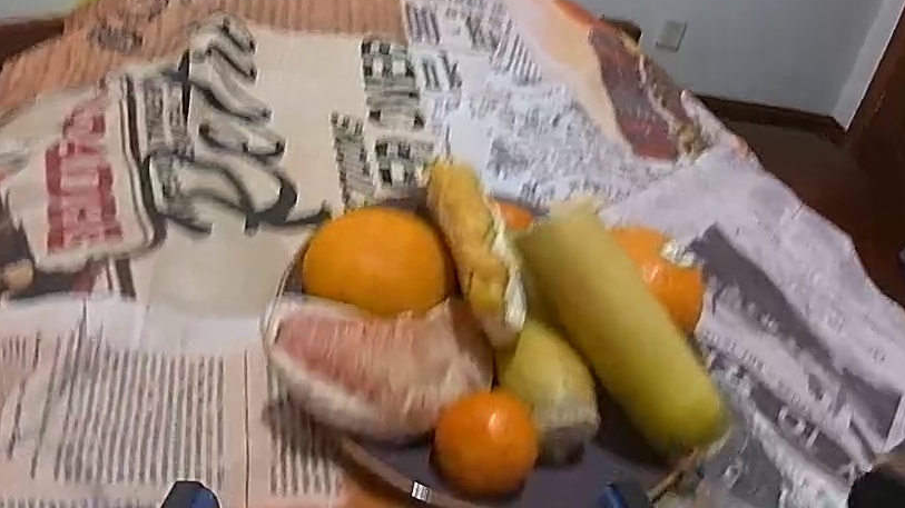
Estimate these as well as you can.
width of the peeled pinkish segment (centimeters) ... 4.3
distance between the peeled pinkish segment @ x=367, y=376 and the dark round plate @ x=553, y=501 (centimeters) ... 8.4
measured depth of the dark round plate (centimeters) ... 24.5
